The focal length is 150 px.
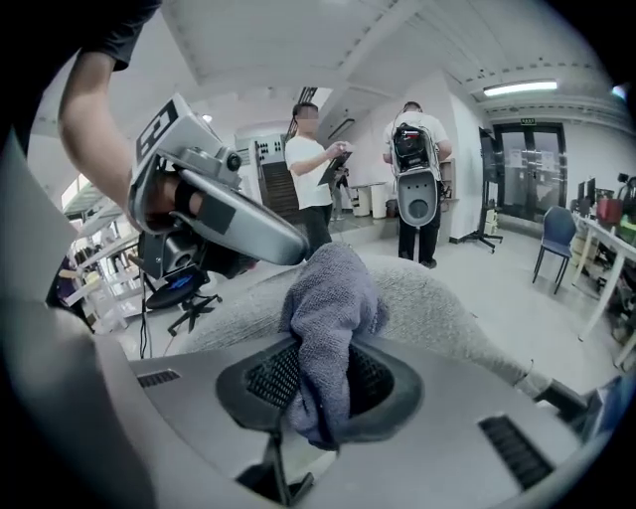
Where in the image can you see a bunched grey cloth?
(333, 297)

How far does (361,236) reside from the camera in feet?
8.757

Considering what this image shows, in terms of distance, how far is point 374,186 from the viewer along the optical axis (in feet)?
9.694

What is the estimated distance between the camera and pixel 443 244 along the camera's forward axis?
6.968ft

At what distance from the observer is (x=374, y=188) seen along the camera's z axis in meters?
2.978

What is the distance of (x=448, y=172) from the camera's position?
171.0cm

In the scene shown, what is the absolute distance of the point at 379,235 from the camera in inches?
109.83

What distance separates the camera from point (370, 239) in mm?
2752
